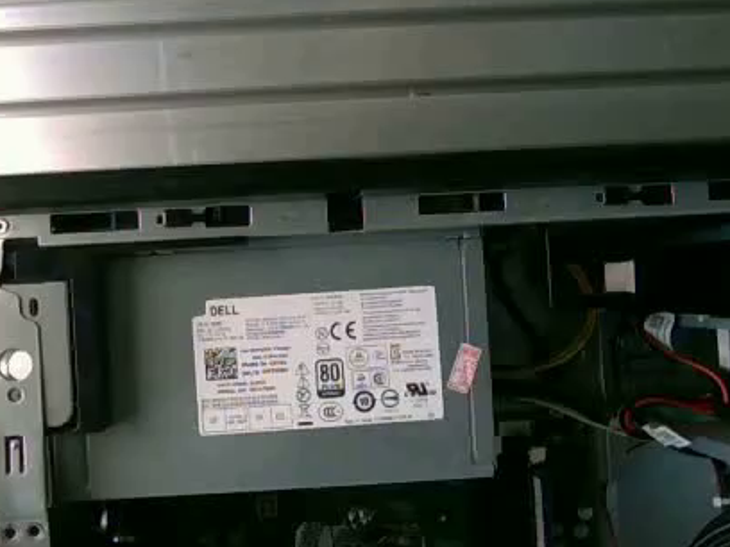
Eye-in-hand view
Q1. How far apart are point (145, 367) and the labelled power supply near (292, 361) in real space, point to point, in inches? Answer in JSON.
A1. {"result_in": 1.8}

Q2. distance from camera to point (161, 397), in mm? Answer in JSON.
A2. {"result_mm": 218}

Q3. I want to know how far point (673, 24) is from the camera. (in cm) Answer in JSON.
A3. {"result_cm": 40.6}

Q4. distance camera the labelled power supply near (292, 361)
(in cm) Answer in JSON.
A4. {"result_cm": 22.4}

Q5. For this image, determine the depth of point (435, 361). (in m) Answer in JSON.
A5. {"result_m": 0.230}

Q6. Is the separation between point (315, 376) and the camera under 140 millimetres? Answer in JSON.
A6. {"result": false}

